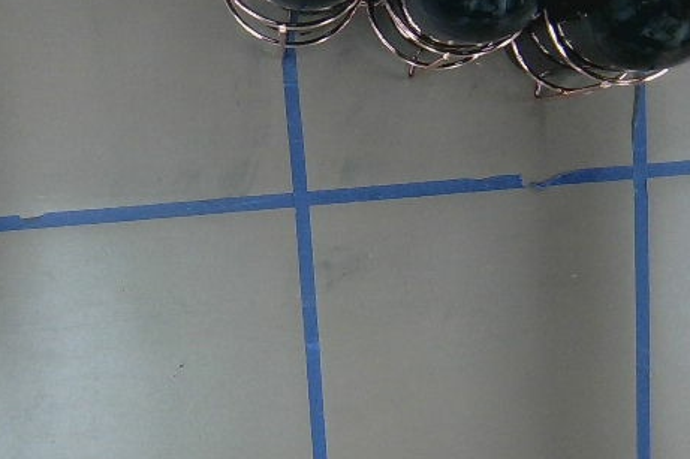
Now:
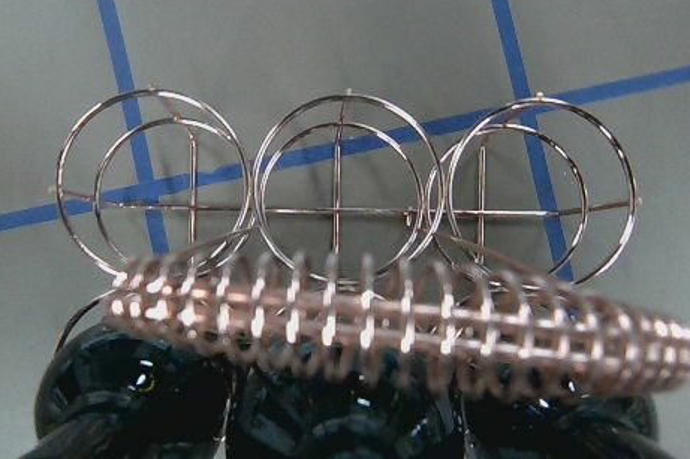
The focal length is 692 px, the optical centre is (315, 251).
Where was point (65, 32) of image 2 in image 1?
out of view
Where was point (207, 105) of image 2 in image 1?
out of view
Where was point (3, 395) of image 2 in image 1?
[115, 9]
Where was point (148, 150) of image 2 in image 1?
out of view
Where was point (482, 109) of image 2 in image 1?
out of view
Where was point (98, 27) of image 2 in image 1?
out of view
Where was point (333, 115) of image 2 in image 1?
out of view
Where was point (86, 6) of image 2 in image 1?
out of view
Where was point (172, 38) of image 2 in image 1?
out of view
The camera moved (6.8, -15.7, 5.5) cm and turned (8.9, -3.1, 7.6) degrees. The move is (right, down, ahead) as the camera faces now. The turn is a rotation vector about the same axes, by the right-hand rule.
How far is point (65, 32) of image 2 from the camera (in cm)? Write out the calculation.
Match in image 1: out of view, so can't triangulate
Depth ≈ 42.4 cm
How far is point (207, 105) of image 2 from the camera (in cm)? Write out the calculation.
Match in image 1: out of view, so can't triangulate
Depth ≈ 42.3 cm
